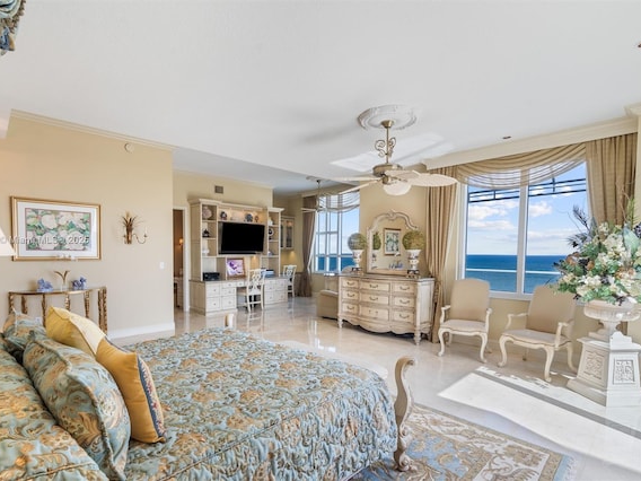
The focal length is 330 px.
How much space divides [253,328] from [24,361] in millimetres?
4428

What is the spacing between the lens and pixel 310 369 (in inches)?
76.6

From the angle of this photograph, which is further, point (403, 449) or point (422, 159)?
point (422, 159)

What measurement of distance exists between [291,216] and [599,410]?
8.05m

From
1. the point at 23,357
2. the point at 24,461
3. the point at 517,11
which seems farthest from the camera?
the point at 517,11

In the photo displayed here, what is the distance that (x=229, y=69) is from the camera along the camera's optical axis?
8.38ft

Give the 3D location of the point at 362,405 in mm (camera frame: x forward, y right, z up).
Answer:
(1772, 223, -881)

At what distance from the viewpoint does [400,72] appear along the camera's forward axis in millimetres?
2613

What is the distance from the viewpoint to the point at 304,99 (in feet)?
10.1

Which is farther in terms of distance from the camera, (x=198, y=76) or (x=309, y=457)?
(x=198, y=76)

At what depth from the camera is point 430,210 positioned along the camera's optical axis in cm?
522

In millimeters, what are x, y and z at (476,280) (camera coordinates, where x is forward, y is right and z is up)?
(4607, 2124, -546)

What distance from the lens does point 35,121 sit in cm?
373

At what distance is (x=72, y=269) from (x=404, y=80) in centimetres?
441

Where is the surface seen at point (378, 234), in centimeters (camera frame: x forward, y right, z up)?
(589, 102, 11)

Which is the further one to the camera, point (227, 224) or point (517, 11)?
point (227, 224)

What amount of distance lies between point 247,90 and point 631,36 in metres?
2.76

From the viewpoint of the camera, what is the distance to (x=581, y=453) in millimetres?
2331

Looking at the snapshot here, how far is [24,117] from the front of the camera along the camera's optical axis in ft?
12.0

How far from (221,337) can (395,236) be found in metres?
3.86

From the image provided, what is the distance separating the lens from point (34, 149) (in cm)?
375

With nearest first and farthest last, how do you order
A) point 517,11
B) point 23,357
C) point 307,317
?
point 23,357, point 517,11, point 307,317

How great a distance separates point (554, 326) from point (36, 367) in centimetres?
467
